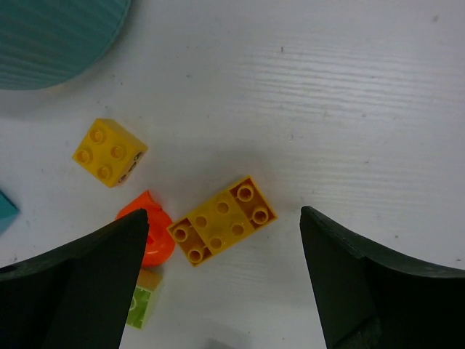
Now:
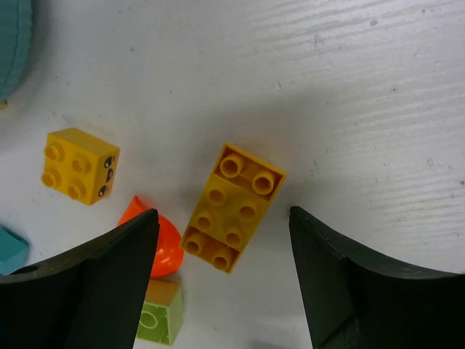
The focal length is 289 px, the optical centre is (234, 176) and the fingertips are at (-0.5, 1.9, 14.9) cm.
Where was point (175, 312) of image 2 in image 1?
[153, 299]
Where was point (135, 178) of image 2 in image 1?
[152, 175]
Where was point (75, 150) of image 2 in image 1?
[116, 138]
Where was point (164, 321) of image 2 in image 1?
[143, 305]
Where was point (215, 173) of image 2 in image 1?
[230, 191]
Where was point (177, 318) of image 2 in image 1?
[152, 306]
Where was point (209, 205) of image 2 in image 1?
[213, 211]
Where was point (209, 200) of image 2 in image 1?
[216, 208]
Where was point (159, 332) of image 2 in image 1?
[134, 315]
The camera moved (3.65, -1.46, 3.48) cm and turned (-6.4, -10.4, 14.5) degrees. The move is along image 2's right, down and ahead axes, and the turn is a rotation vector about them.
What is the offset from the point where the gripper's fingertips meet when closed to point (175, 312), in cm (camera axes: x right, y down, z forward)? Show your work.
Match in image 1: (153, 299)
Lens distortion: small
Corrected for the turn = (153, 299) rotated by (6.4, 10.4, -14.5) degrees = (236, 269)
Disparity in x = 236 − 175 = 61 px
Pixels from centre = 236 − 234 = 2 px
Depth = (focal length × move right − pixels from centre × move ahead) ÷ disparity = (289 × 3.65 − 2 × 3.48) ÷ 61 = (1054.85 − 6.96) ÷ 61 = 1047.89 ÷ 61 = 17.2 cm
Right of the camera = (x − centre x) × depth ÷ focal length = (175 − 234) × 17.2 ÷ 289 = -3.5 cm
Down from the camera = (y − centre y) × depth ÷ focal length = (312 − 176) × 17.2 ÷ 289 = 8.1 cm
From the fingertips = (right, down, depth) − fingertips = (-3.5, 8.1, 17.2) − (-0.5, 1.9, 14.9) = (-3.0, 6.2, 2.3) cm
Would closing now pinch that exact spot? no
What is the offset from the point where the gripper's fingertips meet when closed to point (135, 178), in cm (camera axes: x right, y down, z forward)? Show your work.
Match in image 1: (152, 175)
Lens distortion: small
Corrected for the turn = (152, 175) rotated by (6.4, 10.4, -14.5) degrees = (204, 157)
Disparity in x = 204 − 135 = 69 px
Pixels from centre = 204 − 234 = -30 px
Depth = (focal length × move right − pixels from centre × move ahead) ÷ disparity = (289 × 3.65 − (-30) × 3.48) ÷ 69 = (1054.85 − (-104.4)) ÷ 69 = 1159.25 ÷ 69 = 16.8 cm
Right of the camera = (x − centre x) × depth ÷ focal length = (135 − 234) × 16.8 ÷ 289 = -5.8 cm
Down from the camera = (y − centre y) × depth ÷ focal length = (178 − 176) × 16.8 ÷ 289 = 0.1 cm
From the fingertips = (right, down, depth) − fingertips = (-5.8, 0.1, 16.8) − (-0.5, 1.9, 14.9) = (-5.3, -1.8, 1.9) cm
Would closing now pinch that exact spot? no
